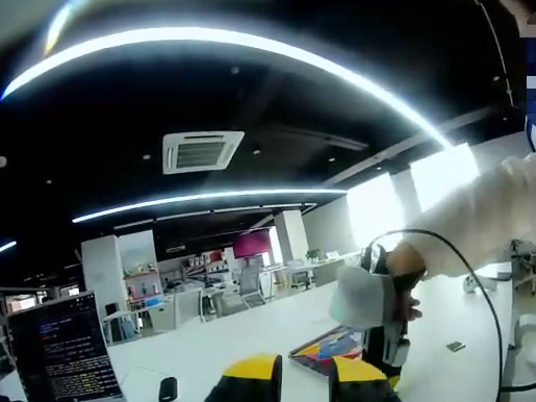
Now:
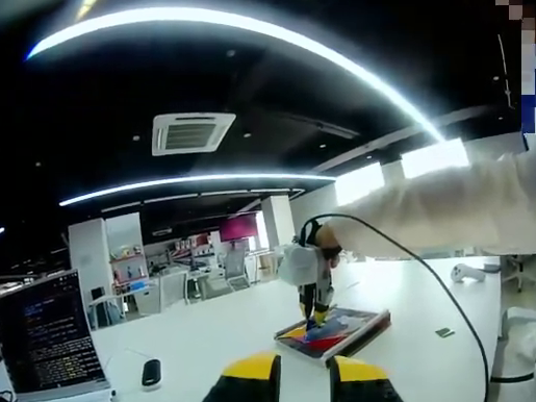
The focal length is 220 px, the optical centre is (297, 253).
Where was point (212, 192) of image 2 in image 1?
[225, 208]
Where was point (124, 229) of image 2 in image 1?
[137, 246]
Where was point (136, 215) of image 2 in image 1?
[150, 232]
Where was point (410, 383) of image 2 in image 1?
[420, 398]
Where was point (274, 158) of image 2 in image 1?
[284, 174]
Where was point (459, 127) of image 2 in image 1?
[465, 132]
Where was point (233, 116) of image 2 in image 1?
[242, 133]
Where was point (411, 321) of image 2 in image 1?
[423, 336]
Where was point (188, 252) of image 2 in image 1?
[203, 268]
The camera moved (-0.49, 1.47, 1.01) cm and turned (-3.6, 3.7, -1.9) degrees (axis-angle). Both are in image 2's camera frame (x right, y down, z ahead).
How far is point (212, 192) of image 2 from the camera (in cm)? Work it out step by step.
Match in image 1: (225, 208)
Lens distortion: too large to triangulate
Estimated depth ≈ 459.3 cm
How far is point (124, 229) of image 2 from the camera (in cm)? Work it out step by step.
Match in image 1: (137, 246)
Lens distortion: too large to triangulate
Estimated depth ≈ 308.9 cm
